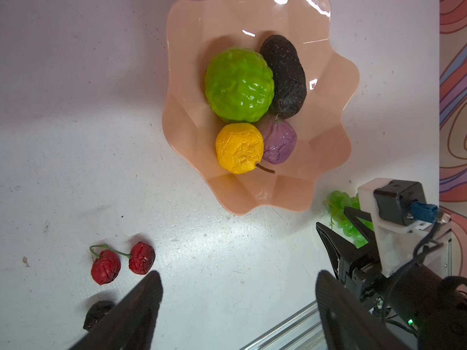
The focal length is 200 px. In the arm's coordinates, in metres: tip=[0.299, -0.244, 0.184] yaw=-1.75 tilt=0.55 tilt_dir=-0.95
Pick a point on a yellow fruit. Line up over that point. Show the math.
Yellow fruit: at (238, 148)
Where the gripper would land: (181, 204)
Offset right in the picture ≈ 0.046 m
Offset up in the picture ≈ 0.065 m
Picture right, in the arm's axes = (cos(yaw), sin(yaw)) = (cos(-1.75), sin(-1.75)) = (-0.178, -0.984)
Picture up, in the arm's axes = (-sin(yaw), cos(yaw)) = (0.984, -0.178)
Move = offset right × picture right + offset up × picture up = 0.046 × (-0.178, -0.984) + 0.065 × (0.984, -0.178) = (0.056, -0.057) m
Target = tip + move = (0.299, -0.244) + (0.056, -0.057) = (0.355, -0.301) m
Length of the move = √(0.056² + (-0.057)²) = 0.080 m
Lined up before moving (within 0.02 m)? 0.080 ≥ 0.02, so no
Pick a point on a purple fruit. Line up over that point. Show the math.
Purple fruit: at (279, 142)
Where the gripper would land: (181, 204)
Offset right in the picture ≈ 0.103 m
Offset up in the picture ≈ 0.072 m
Picture right, in the arm's axes = (cos(yaw), sin(yaw)) = (cos(-1.75), sin(-1.75)) = (-0.178, -0.984)
Picture up, in the arm's axes = (-sin(yaw), cos(yaw)) = (0.984, -0.178)
Move = offset right × picture right + offset up × picture up = 0.103 × (-0.178, -0.984) + 0.072 × (0.984, -0.178) = (0.053, -0.114) m
Target = tip + move = (0.299, -0.244) + (0.053, -0.114) = (0.352, -0.358) m
Length of the move = √(0.053² + (-0.114)²) = 0.126 m
Lined up before moving (within 0.02 m)? 0.126 ≥ 0.02, so no
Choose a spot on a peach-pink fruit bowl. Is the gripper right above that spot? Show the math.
Peach-pink fruit bowl: at (187, 127)
Where the gripper would land: (181, 204)
Offset right in the picture ≈ 0.001 m
Offset up in the picture ≈ 0.086 m
Picture right, in the arm's axes = (cos(yaw), sin(yaw)) = (cos(-1.75), sin(-1.75)) = (-0.178, -0.984)
Picture up, in the arm's axes = (-sin(yaw), cos(yaw)) = (0.984, -0.178)
Move = offset right × picture right + offset up × picture up = 0.001 × (-0.178, -0.984) + 0.086 × (0.984, -0.178) = (0.084, -0.016) m
Target = tip + move = (0.299, -0.244) + (0.084, -0.016) = (0.383, -0.260) m
Length of the move = √(0.084² + (-0.016)²) = 0.086 m
Lined up (within 0.02 m)? 0.086 ≥ 0.02, so no
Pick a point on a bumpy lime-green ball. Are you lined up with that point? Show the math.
Bumpy lime-green ball: at (238, 85)
Where the gripper would land: (181, 204)
Offset right in the picture ≈ 0.044 m
Offset up in the picture ≈ 0.122 m
Picture right, in the arm's axes = (cos(yaw), sin(yaw)) = (cos(-1.75), sin(-1.75)) = (-0.178, -0.984)
Picture up, in the arm's axes = (-sin(yaw), cos(yaw)) = (0.984, -0.178)
Move = offset right × picture right + offset up × picture up = 0.044 × (-0.178, -0.984) + 0.122 × (0.984, -0.178) = (0.112, -0.065) m
Target = tip + move = (0.299, -0.244) + (0.112, -0.065) = (0.411, -0.309) m
Length of the move = √(0.112² + (-0.065)²) = 0.129 m
Lined up (within 0.02 m)? 0.129 ≥ 0.02, so no
